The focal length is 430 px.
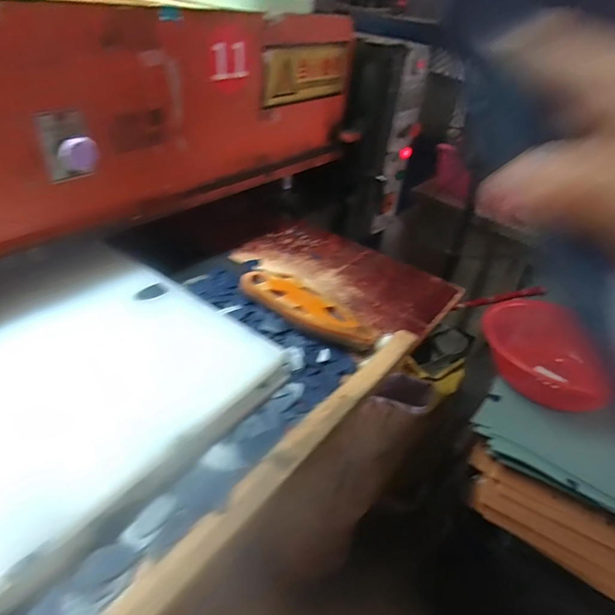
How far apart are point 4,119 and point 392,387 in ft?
2.96

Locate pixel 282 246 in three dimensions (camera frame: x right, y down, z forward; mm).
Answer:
(-54, -131, 933)

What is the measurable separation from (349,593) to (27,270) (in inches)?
46.30

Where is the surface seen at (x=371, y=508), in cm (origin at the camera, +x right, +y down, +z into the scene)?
(18.2, 57.3, 123.5)

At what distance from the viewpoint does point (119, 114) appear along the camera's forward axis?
2.045 feet

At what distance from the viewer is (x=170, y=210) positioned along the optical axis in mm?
818

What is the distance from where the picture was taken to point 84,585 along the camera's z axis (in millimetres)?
384

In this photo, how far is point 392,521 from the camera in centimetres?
120.4

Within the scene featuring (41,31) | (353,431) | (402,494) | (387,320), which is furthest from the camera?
(402,494)

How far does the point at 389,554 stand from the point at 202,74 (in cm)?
124.3

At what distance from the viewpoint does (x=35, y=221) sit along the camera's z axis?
58.5 centimetres

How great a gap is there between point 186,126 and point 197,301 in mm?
319

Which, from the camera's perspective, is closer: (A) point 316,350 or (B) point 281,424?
(B) point 281,424

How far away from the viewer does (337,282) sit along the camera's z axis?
2.719 feet

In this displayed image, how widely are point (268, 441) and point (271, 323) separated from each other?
202mm

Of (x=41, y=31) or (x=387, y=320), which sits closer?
(x=41, y=31)

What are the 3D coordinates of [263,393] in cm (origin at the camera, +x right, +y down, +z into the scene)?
(-5.8, 11.4, 57.4)

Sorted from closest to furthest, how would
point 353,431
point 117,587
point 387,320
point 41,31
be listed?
point 117,587 < point 41,31 < point 387,320 < point 353,431

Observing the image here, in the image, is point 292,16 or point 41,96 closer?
point 41,96

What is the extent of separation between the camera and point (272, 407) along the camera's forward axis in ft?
1.85

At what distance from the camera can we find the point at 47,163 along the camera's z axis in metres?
0.57

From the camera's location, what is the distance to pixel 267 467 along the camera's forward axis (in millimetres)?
475

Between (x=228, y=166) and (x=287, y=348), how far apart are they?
43.0 cm
